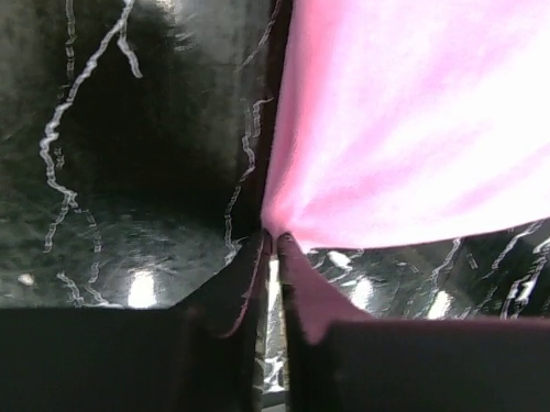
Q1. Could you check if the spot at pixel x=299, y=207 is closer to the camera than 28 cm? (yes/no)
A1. yes

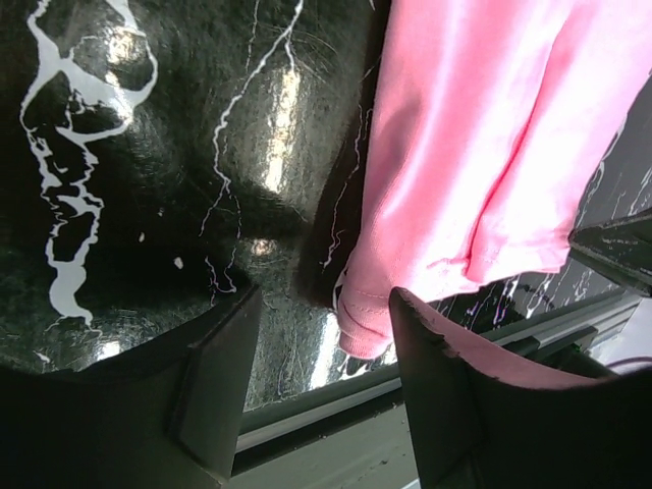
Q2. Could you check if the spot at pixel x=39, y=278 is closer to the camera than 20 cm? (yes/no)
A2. yes

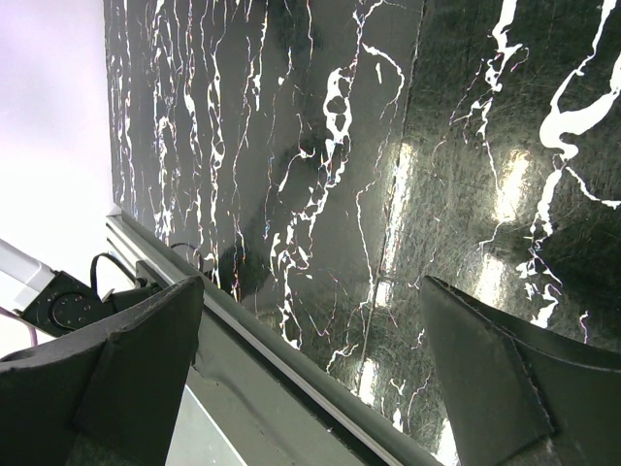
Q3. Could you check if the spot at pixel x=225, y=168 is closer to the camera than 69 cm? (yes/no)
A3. yes

